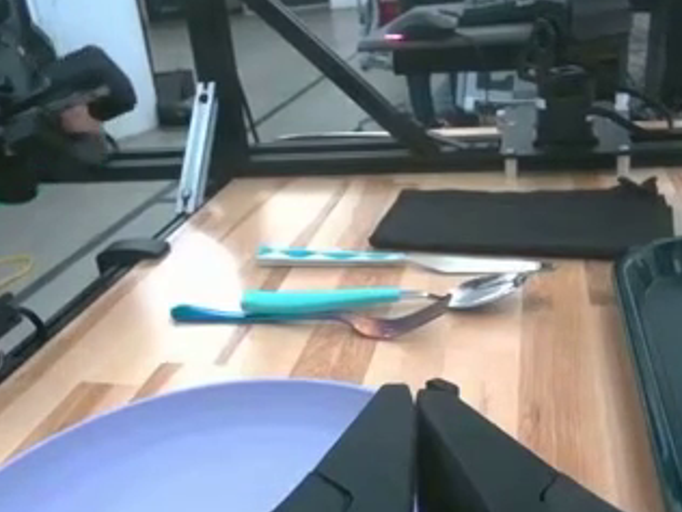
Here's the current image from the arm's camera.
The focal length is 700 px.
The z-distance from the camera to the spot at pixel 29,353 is 47.8 cm.
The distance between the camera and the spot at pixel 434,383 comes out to 39.0 cm.
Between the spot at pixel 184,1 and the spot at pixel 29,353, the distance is 42.0 cm.
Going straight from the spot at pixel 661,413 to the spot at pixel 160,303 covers 35.5 cm.
